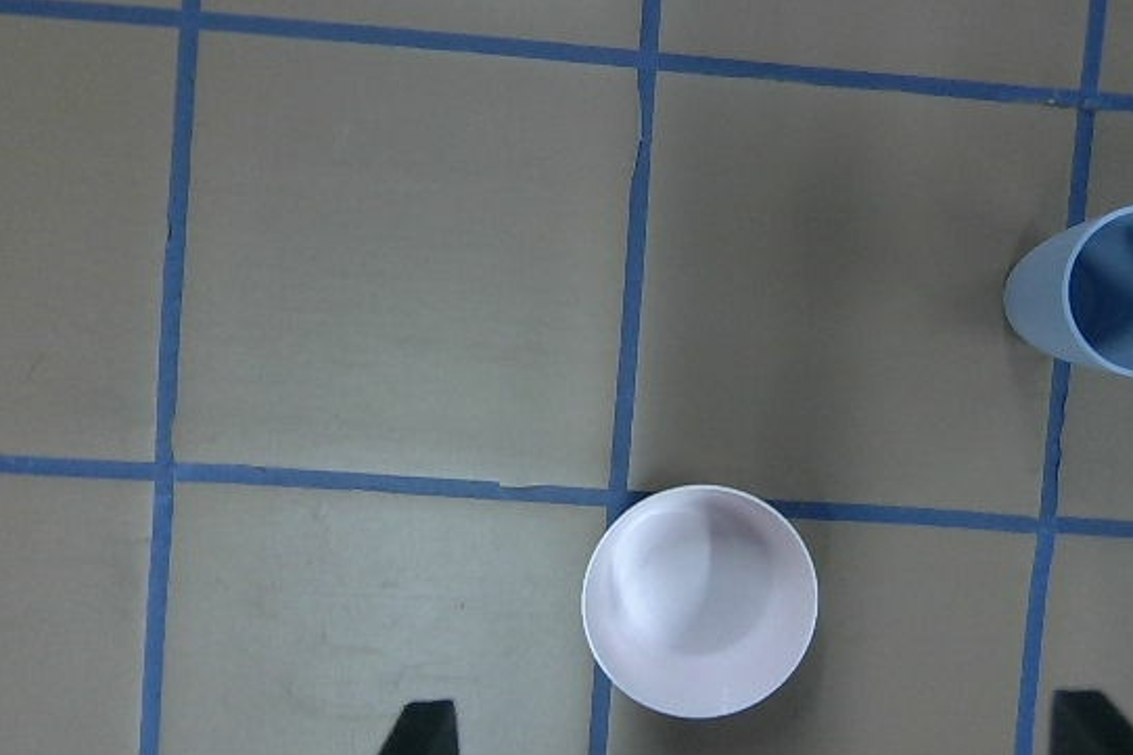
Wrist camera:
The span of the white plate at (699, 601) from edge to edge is 119 mm.
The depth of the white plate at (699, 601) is 533 mm.
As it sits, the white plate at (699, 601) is 39 mm tall.
